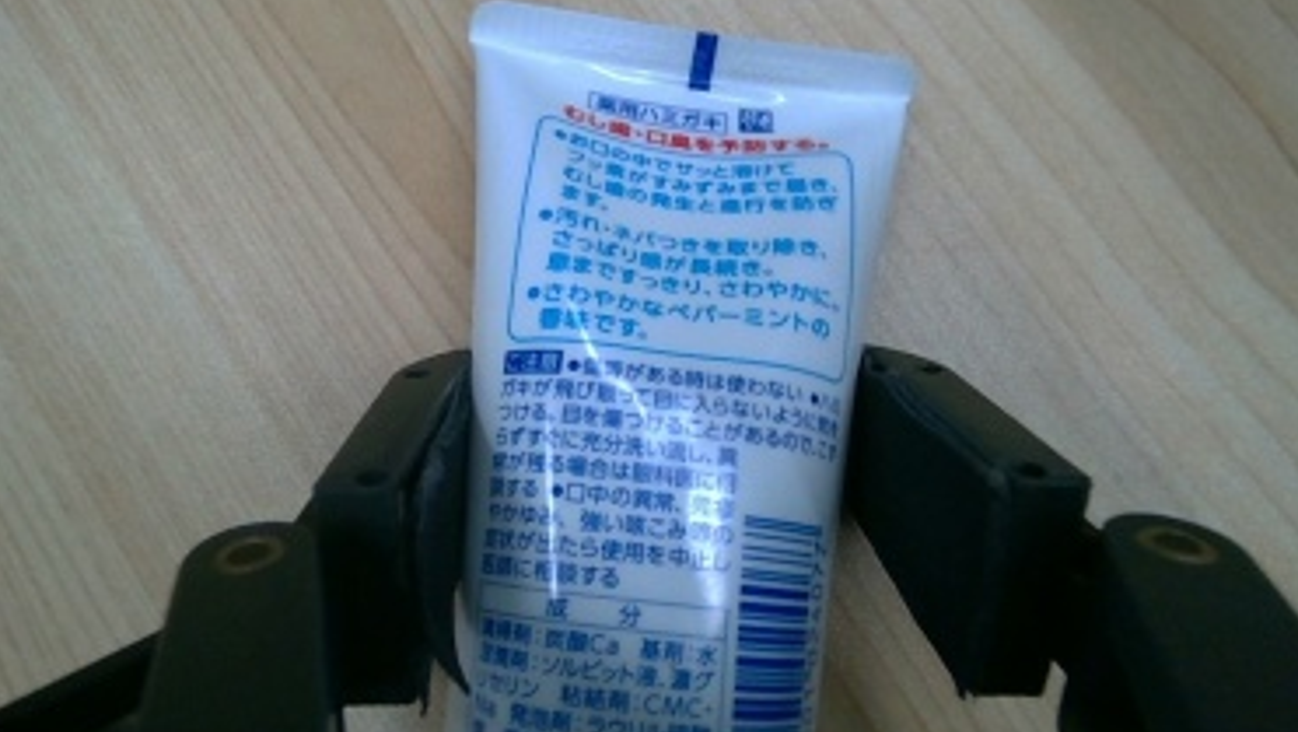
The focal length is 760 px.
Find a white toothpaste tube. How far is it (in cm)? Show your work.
Position in the image: (690, 148)
Opposite edges: (475, 386), (849, 399)
Apparent span = sqrt((849 - 475)^2 + (399 - 386)^2) = 374 px
Physical span ≈ 4.1 cm
Distance = focal length * physical span / apparent span = 760 * 4.1 / 374 = 8.3 cm
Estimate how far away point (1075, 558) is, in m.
0.07
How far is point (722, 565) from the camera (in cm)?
7.6
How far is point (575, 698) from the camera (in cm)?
7.5
